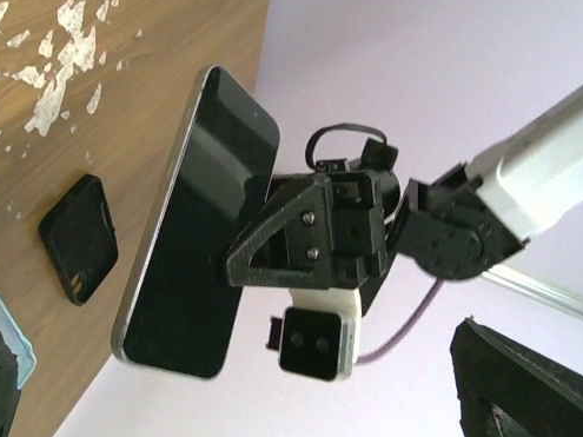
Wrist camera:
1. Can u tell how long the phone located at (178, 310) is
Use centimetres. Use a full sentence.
Taking its longest dimension, the phone located at (178, 310) measures about 14.5 centimetres.
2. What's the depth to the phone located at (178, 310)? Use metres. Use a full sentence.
The phone located at (178, 310) appears at a camera distance of 0.206 metres.
